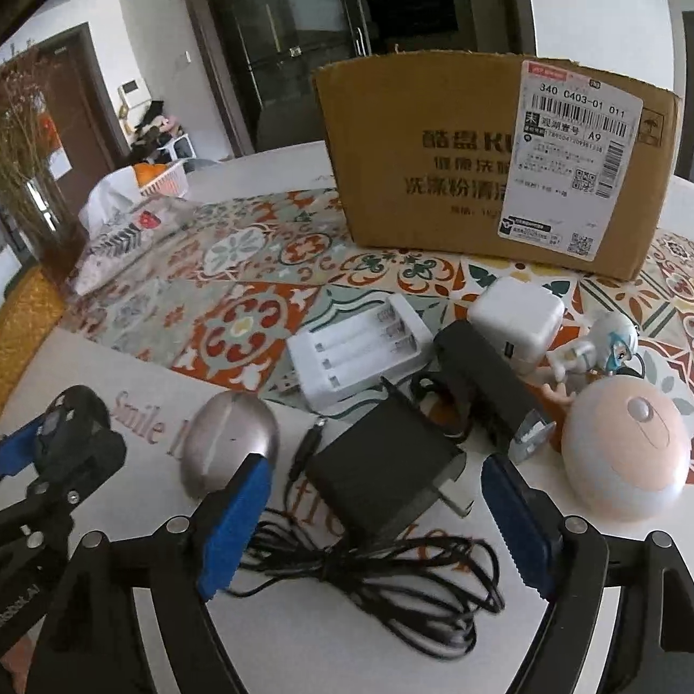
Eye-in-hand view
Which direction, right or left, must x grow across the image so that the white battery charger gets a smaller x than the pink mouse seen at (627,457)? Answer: right
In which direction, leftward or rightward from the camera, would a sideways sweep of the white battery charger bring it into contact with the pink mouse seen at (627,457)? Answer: rightward
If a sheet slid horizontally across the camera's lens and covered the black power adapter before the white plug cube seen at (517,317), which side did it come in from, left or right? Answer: left
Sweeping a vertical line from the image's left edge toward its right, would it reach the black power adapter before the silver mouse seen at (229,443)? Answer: no
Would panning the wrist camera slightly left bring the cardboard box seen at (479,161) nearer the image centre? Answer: no
